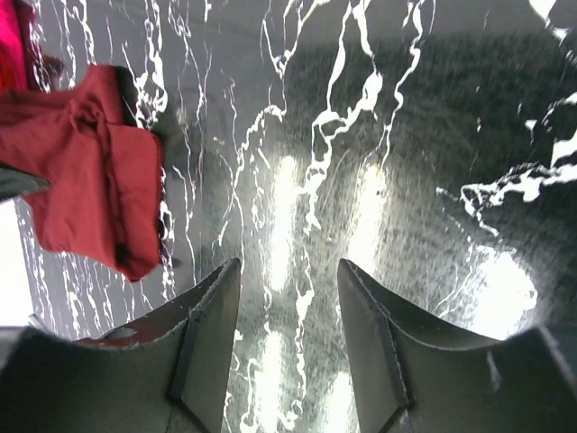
[request] Camera view: the maroon cloth at [67, 137] left or right of the gripper?
(A) right
(B) left
[reply] (B) left
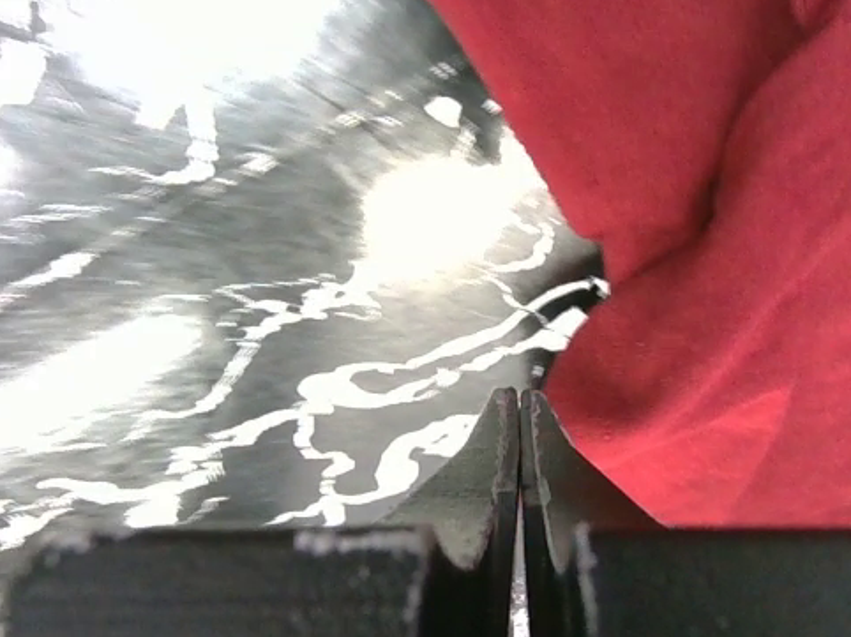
[request] Camera view: the maroon cloth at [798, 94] left or right of the gripper?
(A) left
(B) right
[reply] (B) right
